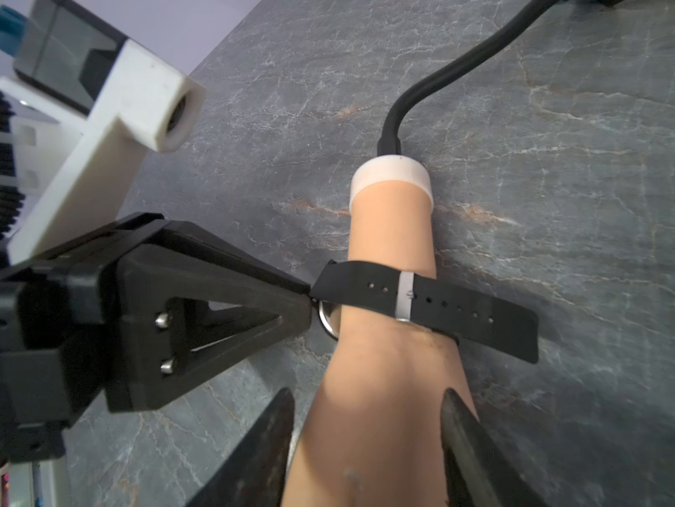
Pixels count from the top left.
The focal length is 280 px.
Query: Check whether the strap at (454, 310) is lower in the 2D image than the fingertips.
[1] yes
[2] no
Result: 2
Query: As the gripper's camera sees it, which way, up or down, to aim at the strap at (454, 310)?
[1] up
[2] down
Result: 1
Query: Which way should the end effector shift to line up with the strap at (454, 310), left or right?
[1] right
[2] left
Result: 1
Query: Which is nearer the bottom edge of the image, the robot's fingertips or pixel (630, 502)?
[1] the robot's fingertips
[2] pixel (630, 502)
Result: 2
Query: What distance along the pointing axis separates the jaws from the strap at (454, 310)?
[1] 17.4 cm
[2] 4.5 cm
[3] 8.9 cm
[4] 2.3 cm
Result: 4
